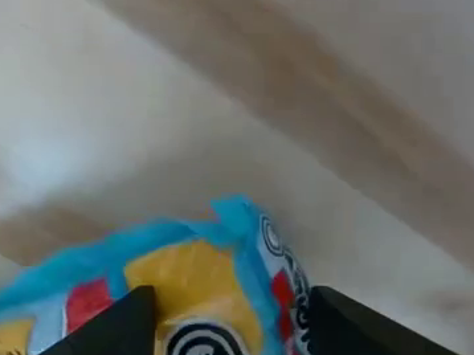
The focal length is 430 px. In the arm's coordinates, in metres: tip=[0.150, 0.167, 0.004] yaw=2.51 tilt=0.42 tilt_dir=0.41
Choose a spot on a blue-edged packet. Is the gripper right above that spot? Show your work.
Blue-edged packet: pixel (203, 321)
Going straight down, the gripper lands at: (236, 303)
Offset right in the image ≈ -0.006 m
Offset up in the image ≈ 0.007 m (measured in the arm's xy plane; from this camera angle, the point appears below the landing spot)
Image right, in the arm's axes = (cos(yaw), sin(yaw)) = (cos(2.51), sin(2.51)) = (-0.807, 0.590)
Image up, in the arm's axes = (-sin(yaw), cos(yaw)) = (-0.590, -0.807)
Move = offset right * image right + offset up * image up = -0.006 * (-0.807, 0.590) + 0.007 * (-0.590, -0.807) = (0.001, -0.009) m
Target = tip + move = (0.150, 0.167) + (0.001, -0.009) = (0.151, 0.158) m
Distance to move = sqrt(0.001^2 + (-0.009)^2) = 0.009 m
Lined up (within 0.02 m)? 0.009 < 0.02, so yes
